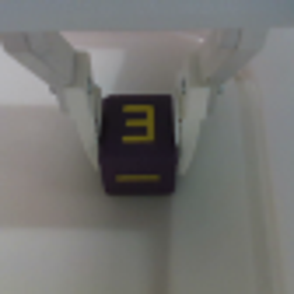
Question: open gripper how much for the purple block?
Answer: 3.4 centimetres.

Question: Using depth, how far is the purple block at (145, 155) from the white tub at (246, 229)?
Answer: 5.6 centimetres.

